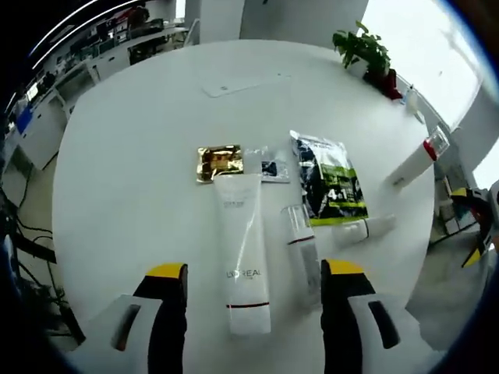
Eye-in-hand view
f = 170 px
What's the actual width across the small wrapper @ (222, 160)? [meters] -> The small wrapper @ (222, 160): about 0.064 meters.
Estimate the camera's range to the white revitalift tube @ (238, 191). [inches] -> Depth: 8.0 inches.
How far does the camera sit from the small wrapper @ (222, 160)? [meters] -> Its depth is about 0.231 meters.
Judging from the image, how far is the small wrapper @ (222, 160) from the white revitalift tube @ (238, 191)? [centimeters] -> I get 5.8 centimeters.
